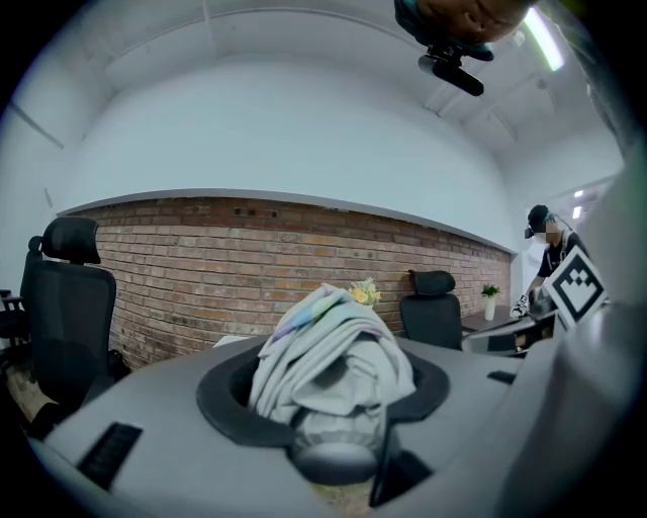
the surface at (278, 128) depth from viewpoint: 66.3 cm
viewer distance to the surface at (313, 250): 78.5 cm
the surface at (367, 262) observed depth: 84.6 cm
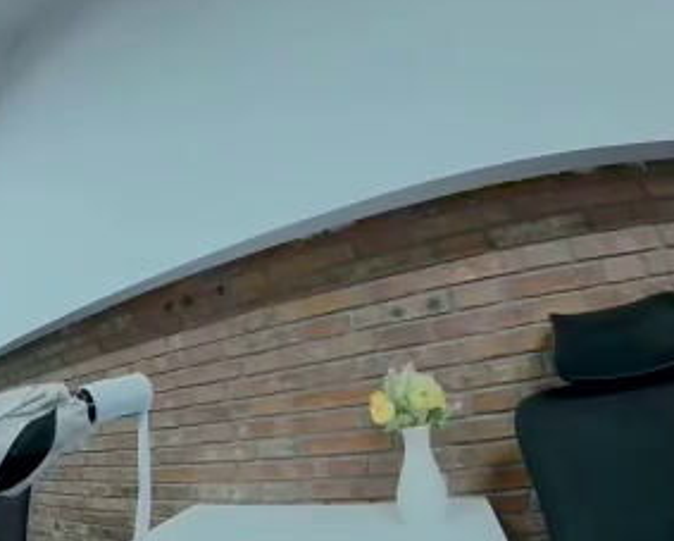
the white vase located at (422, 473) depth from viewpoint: 67.2 cm
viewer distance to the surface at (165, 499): 89.2 cm
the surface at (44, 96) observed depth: 127.3 cm
